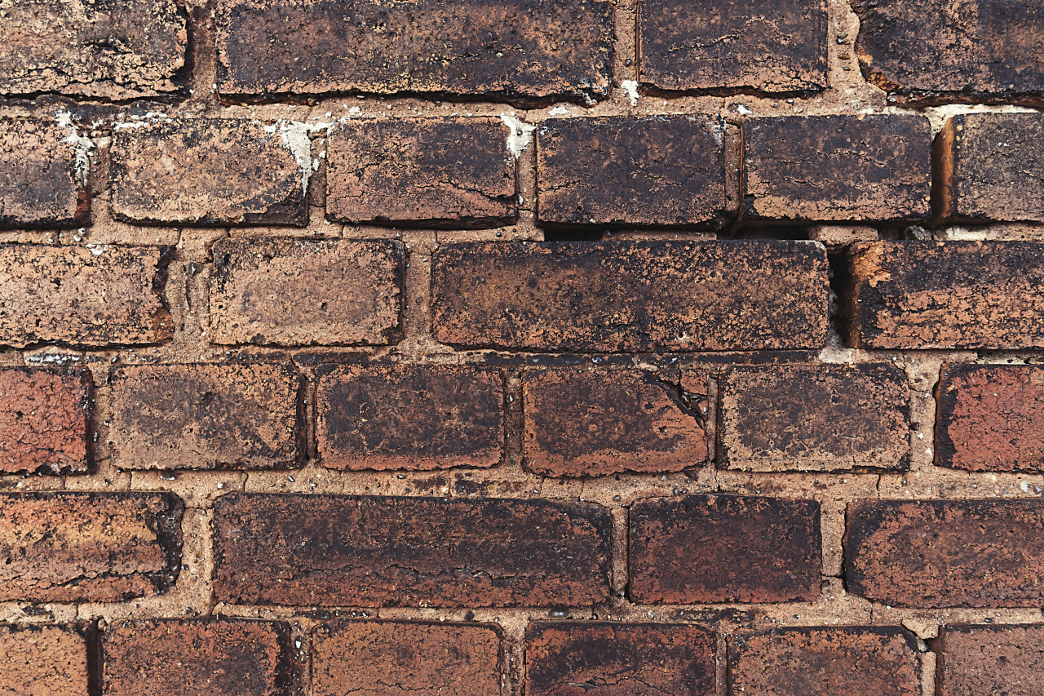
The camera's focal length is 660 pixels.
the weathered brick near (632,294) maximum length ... 22.4 cm
